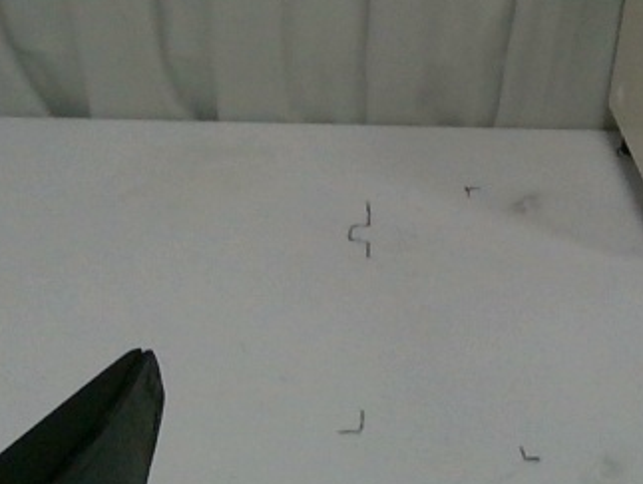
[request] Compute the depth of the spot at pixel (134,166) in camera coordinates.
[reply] 66.1cm
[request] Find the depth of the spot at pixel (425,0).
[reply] 61.0cm
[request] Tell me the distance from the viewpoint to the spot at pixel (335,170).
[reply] 64.7cm
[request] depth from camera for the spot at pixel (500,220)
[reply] 57.8cm
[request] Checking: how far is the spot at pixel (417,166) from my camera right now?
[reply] 64.6cm
